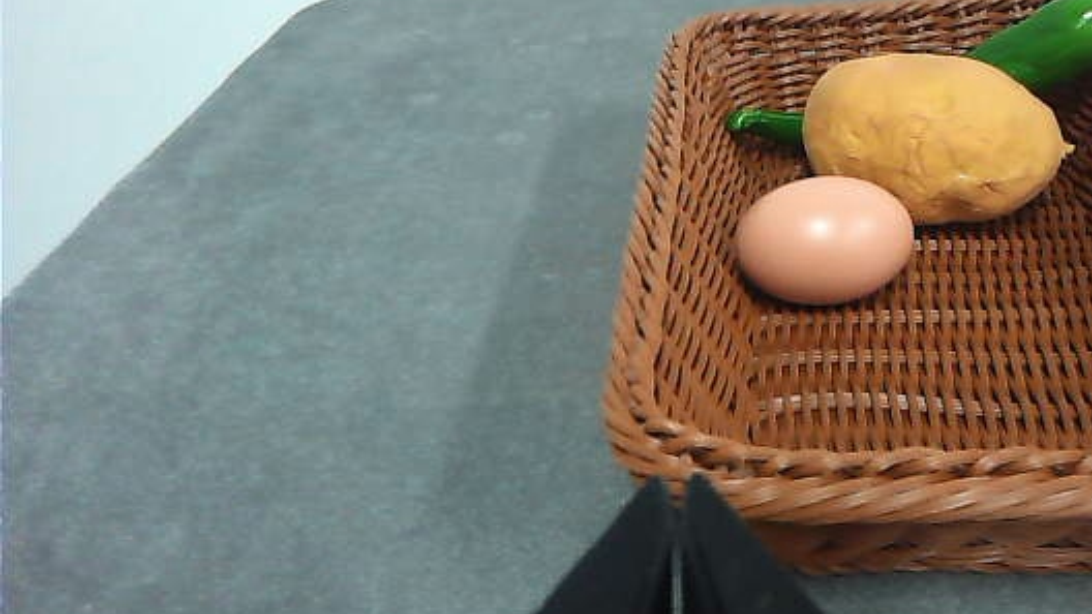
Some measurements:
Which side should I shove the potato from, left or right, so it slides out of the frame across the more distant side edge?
right
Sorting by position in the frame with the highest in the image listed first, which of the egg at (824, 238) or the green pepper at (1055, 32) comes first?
the green pepper
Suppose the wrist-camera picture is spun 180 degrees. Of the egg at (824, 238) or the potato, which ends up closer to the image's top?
the egg
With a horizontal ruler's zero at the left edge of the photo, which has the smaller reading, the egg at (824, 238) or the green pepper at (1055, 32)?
the egg
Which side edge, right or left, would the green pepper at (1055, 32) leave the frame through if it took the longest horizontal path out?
left
